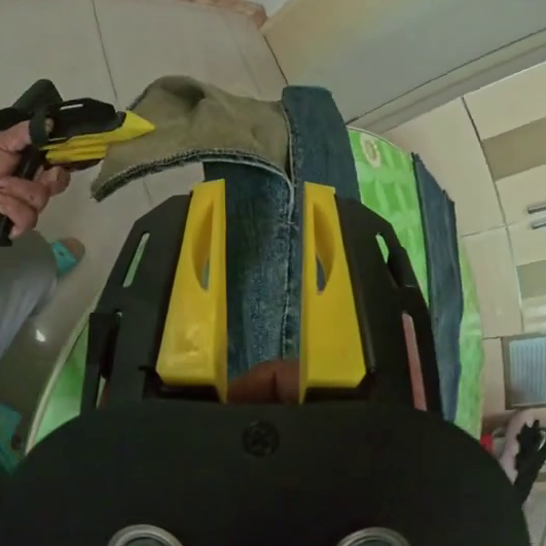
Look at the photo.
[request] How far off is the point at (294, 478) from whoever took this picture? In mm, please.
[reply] approximately 46 mm
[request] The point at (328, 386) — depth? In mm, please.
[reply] approximately 66 mm
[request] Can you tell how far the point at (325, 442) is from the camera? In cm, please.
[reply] approximately 5.0 cm
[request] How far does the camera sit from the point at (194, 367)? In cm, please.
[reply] approximately 6.7 cm
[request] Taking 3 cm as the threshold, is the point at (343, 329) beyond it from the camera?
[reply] yes
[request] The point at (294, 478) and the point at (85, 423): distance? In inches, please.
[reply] approximately 1.7 in
